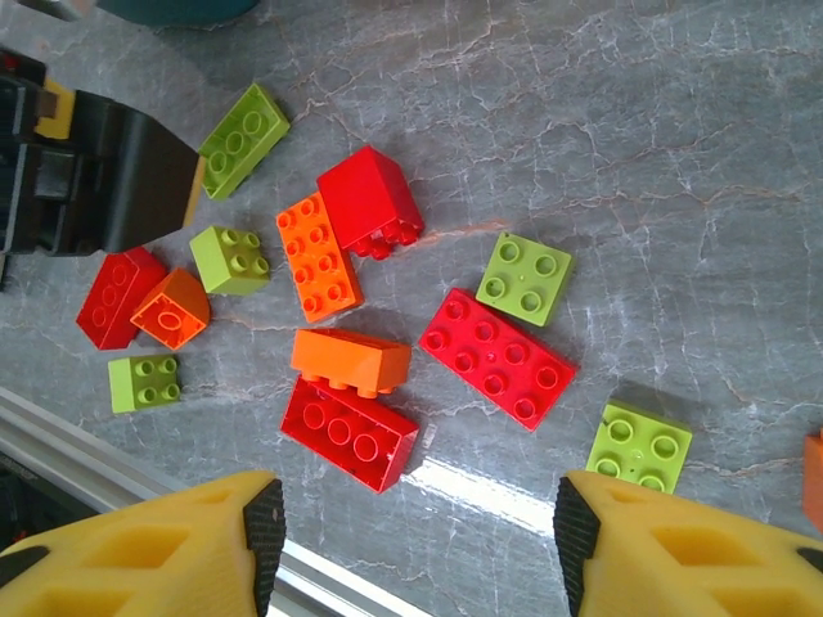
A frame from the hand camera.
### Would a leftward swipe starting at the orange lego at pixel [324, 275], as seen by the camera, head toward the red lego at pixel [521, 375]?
no

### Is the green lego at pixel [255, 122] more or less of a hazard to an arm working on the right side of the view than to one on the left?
less

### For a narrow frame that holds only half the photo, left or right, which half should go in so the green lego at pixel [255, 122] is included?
left

